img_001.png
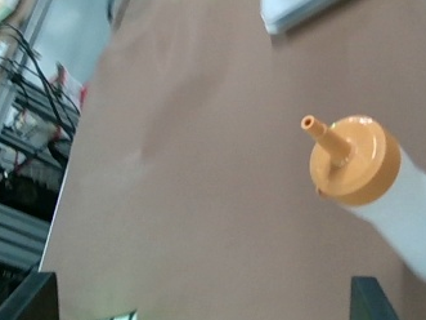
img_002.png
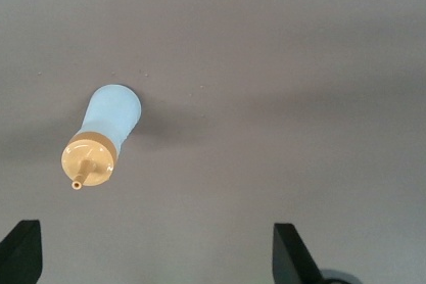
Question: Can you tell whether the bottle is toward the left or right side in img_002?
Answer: Left

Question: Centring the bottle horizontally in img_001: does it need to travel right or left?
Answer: Left

